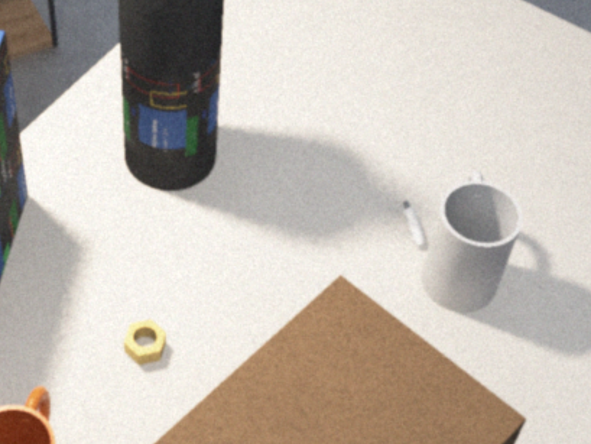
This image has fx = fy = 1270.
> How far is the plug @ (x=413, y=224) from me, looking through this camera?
approximately 116.6 cm
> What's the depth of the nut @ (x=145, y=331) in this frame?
approximately 107.8 cm
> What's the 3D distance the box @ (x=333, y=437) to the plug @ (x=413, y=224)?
approximately 28.7 cm
